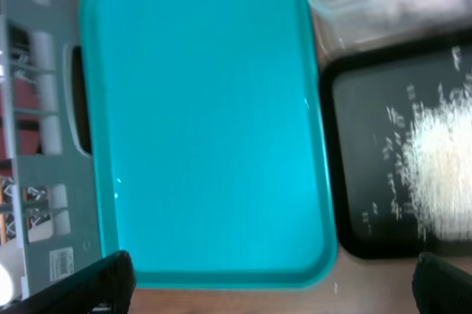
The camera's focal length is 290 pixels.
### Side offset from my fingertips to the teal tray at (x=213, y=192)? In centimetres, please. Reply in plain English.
Taken left-right from the claw, the teal tray at (x=213, y=192) is located 7.0 cm left.

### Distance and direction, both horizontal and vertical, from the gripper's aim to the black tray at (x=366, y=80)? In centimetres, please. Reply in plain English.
The alignment correction needed for the black tray at (x=366, y=80) in the tool frame is 9.1 cm right and 2.4 cm up.

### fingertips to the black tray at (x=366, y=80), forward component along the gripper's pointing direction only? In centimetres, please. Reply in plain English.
The remaining forward travel before the fingers are even with the black tray at (x=366, y=80) is 22.3 cm.

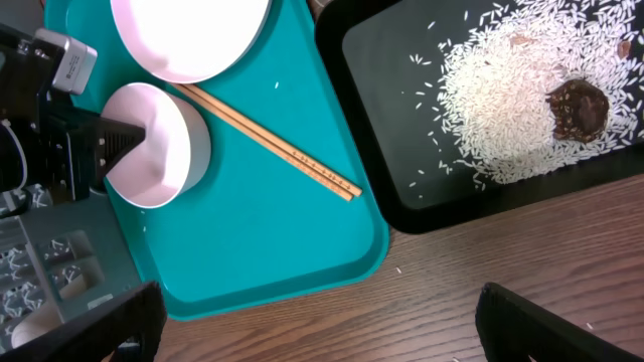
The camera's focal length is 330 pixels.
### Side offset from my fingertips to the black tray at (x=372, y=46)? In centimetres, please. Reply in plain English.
Taken left-right from the claw, the black tray at (x=372, y=46) is located 4.3 cm right.

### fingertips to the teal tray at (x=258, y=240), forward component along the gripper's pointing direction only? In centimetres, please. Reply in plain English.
The remaining forward travel before the fingers are even with the teal tray at (x=258, y=240) is 21.1 cm.

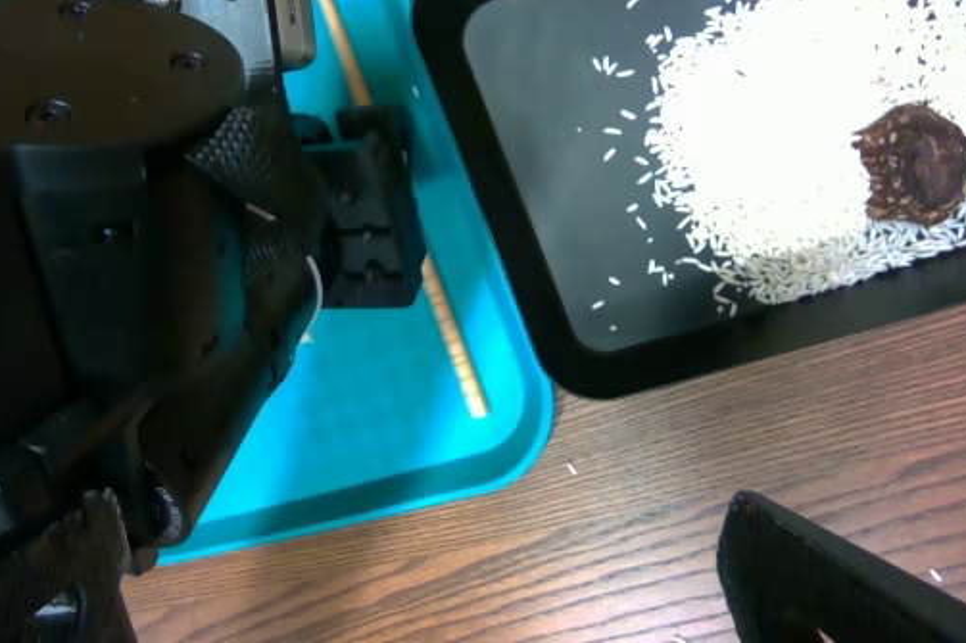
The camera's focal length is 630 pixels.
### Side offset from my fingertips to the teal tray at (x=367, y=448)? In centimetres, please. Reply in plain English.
Taken left-right from the claw, the teal tray at (x=367, y=448) is located 2.8 cm left.

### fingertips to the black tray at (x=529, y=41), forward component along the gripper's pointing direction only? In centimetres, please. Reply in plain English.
The remaining forward travel before the fingers are even with the black tray at (x=529, y=41) is 22.0 cm.

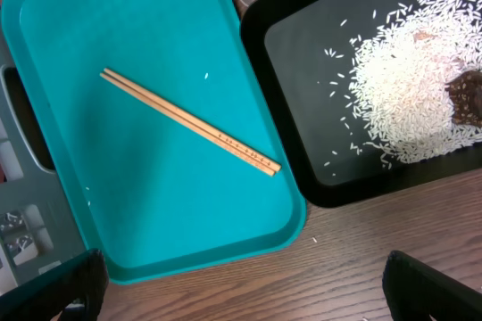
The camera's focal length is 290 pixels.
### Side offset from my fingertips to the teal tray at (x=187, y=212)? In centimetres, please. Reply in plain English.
Taken left-right from the claw, the teal tray at (x=187, y=212) is located 6.7 cm left.

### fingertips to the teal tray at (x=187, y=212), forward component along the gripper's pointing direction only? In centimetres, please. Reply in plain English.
The remaining forward travel before the fingers are even with the teal tray at (x=187, y=212) is 21.1 cm.

